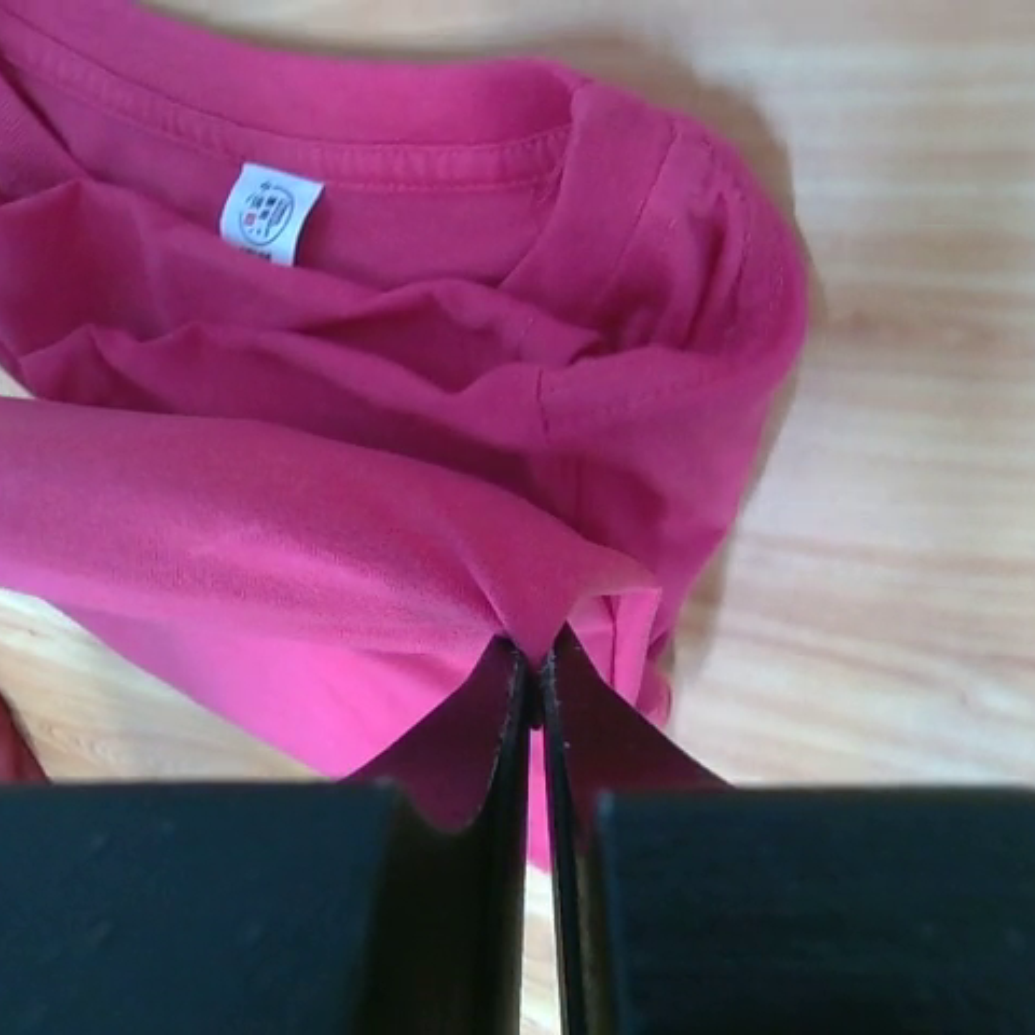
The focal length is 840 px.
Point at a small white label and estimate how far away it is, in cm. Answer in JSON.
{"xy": [268, 203], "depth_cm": 20.0}
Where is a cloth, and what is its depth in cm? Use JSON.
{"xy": [464, 425], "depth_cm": 18.5}
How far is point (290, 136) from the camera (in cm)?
19.2
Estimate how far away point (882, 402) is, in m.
0.17
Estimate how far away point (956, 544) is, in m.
0.18
